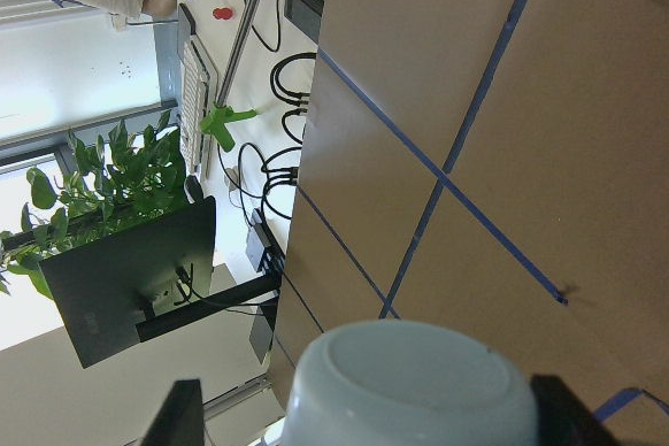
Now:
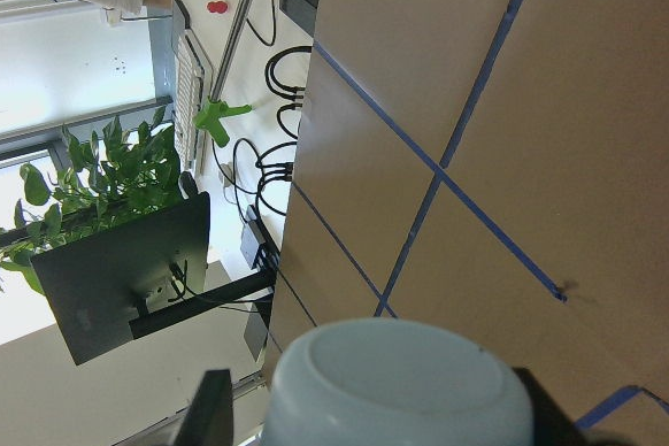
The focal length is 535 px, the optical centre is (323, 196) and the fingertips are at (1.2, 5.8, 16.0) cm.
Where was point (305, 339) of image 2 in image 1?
[324, 339]
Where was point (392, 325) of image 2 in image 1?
[403, 326]
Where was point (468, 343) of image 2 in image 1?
[476, 343]
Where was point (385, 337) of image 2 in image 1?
[398, 337]
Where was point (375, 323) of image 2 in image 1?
[387, 324]
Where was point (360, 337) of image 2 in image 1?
[375, 337]
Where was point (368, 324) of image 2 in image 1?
[381, 325]
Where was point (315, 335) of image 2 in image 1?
[333, 335]
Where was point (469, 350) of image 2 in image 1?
[477, 350]
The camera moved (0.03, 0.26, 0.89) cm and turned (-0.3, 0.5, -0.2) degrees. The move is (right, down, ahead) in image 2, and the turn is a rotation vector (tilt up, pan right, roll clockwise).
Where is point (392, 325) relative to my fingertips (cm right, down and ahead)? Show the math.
Same point in image 1: (403, 326)
Lens distortion: small
Corrected for the turn = (403, 326) rotated by (0.3, -0.5, 0.2) degrees = (398, 323)
Shift in x = 398 - 392 = 6 px, too small to triangulate
Estimated depth ~ 15.2 cm
Right of the camera = (x - centre x) * depth / focal length = (392 - 323) * 15.2 / 535 = 2.0 cm
Down from the camera = (y - centre y) * depth / focal length = (325 - 196) * 15.2 / 535 = 3.7 cm
Offset = (right, down, depth) - fingertips = (2.0, 3.7, 15.2) - (1.2, 5.8, 16.0) = (0.8, -2.1, -0.8) cm
Between the fingers? no
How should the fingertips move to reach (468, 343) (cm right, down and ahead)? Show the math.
Same point in image 1: (476, 343)
Lens distortion: small
Corrected for the turn = (476, 343) rotated by (0.3, -0.5, 0.2) degrees = (470, 340)
Shift in y = 340 - 343 = -3 px, too small to triangulate
Estimated depth ~ 14.6 cm
Right of the camera = (x - centre x) * depth / focal length = (468 - 323) * 14.6 / 535 = 4.0 cm
Down from the camera = (y - centre y) * depth / focal length = (343 - 196) * 14.6 / 535 = 4.0 cm
Offset = (right, down, depth) - fingertips = (4.0, 4.0, 14.6) - (1.2, 5.8, 16.0) = (2.8, -1.8, -1.4) cm
Between the fingers? no
